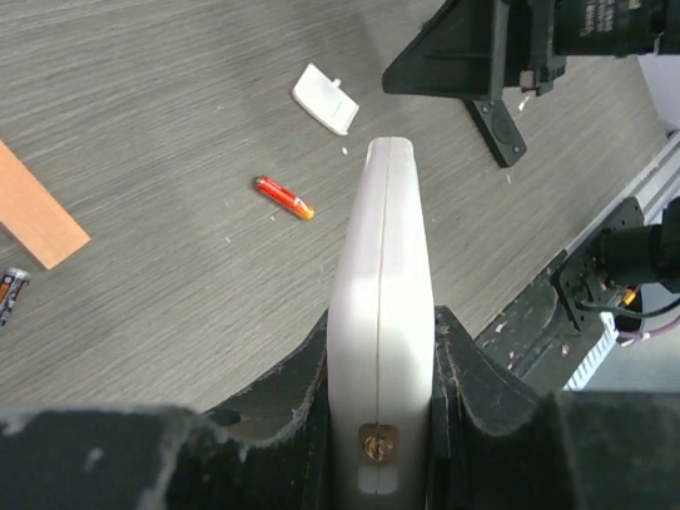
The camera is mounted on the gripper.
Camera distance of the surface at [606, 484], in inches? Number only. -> 1.2
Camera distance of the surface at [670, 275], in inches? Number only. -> 19.2
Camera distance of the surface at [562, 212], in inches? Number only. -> 21.6
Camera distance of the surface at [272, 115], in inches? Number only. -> 14.8
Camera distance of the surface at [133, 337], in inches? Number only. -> 12.4
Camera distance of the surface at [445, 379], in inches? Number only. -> 3.4
